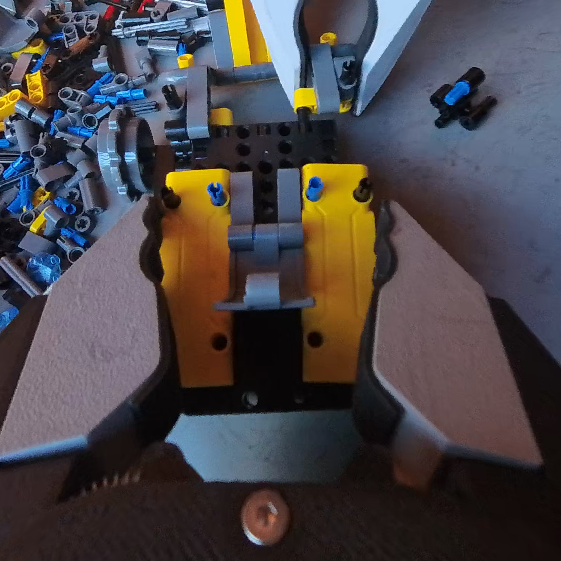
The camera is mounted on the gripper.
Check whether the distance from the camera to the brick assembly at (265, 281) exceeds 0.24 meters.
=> no
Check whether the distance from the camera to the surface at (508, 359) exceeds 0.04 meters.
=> yes
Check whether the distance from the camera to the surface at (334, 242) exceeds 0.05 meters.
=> yes
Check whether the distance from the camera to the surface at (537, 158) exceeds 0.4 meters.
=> no
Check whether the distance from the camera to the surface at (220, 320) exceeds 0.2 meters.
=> no
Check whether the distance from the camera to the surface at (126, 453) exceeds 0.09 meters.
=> no
